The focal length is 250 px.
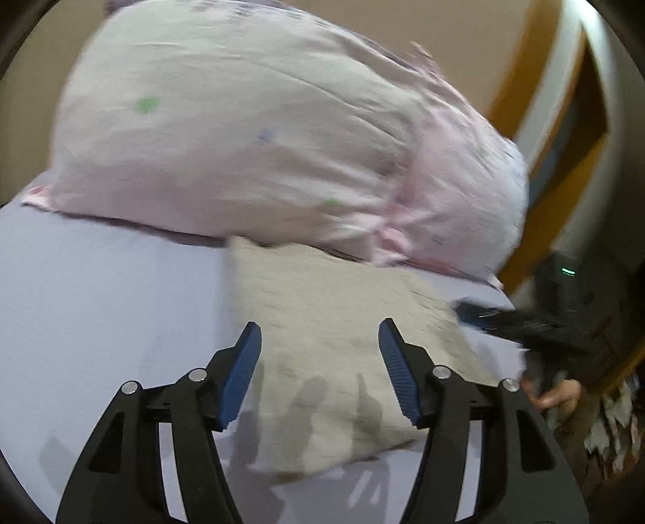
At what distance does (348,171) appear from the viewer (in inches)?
11.53

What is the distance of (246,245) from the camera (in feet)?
0.909

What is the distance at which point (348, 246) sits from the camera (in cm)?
33.6

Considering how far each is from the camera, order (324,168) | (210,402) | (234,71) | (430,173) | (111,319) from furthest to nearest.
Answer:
(430,173) > (324,168) > (234,71) > (111,319) > (210,402)

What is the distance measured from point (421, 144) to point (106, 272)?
476 millimetres

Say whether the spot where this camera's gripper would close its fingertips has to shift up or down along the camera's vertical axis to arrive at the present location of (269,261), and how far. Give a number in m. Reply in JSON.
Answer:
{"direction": "up", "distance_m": 0.036}

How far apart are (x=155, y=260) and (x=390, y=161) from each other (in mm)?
332

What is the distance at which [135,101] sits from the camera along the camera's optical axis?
0.531 feet

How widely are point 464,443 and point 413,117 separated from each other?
1.345ft

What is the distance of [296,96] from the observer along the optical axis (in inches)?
8.92

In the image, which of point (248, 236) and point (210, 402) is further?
point (248, 236)

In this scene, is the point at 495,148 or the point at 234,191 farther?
the point at 495,148

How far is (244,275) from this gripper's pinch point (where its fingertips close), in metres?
0.127

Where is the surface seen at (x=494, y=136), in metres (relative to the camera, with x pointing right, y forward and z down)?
(0.389, 0.395, -0.282)

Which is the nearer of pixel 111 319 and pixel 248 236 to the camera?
pixel 111 319

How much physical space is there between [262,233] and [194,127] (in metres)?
0.145

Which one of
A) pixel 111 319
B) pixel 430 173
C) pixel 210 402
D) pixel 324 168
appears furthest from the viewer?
pixel 430 173

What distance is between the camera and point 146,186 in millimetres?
207

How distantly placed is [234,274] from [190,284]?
4.6 centimetres

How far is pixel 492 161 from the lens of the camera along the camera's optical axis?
0.392 metres

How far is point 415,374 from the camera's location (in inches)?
3.02

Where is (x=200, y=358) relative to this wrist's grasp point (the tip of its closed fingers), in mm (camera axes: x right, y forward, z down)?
(-92, 36, 39)

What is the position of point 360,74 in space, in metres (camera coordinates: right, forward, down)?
(0.055, 0.257, -0.249)

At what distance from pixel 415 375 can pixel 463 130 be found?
0.483m

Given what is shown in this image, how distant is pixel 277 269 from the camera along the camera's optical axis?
10.02 inches

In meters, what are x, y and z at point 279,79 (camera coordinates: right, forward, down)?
(-0.044, 0.214, -0.200)

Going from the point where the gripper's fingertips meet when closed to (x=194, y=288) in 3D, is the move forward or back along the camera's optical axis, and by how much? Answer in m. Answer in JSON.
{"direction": "forward", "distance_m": 0.083}
